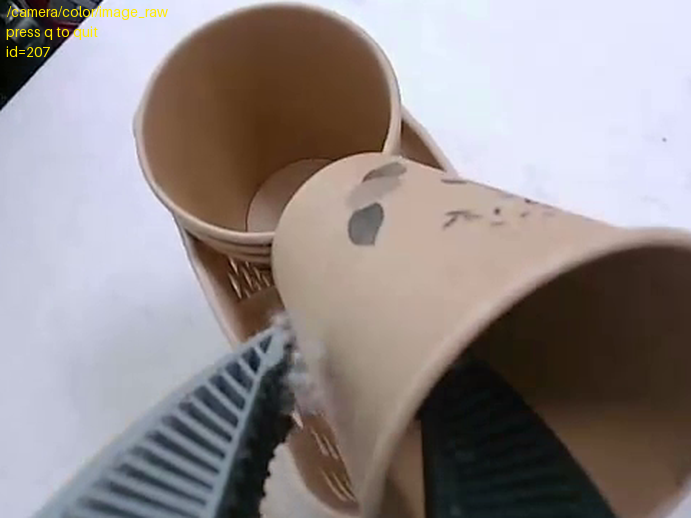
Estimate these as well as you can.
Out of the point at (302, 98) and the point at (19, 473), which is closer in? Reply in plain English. Looking at the point at (302, 98) and the point at (19, 473), the camera sits closer to the point at (302, 98).
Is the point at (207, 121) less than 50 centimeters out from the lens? Yes
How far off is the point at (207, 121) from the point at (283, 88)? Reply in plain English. The point at (283, 88) and the point at (207, 121) sit about 3.0 centimeters from each other.
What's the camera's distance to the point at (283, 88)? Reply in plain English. Relative to the camera, the point at (283, 88) sits at a depth of 23.2 centimeters.
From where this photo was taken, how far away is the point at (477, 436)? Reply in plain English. The point at (477, 436) has a depth from the camera of 10.4 centimeters.
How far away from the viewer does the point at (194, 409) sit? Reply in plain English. The camera depth at the point at (194, 409) is 10.7 centimeters.
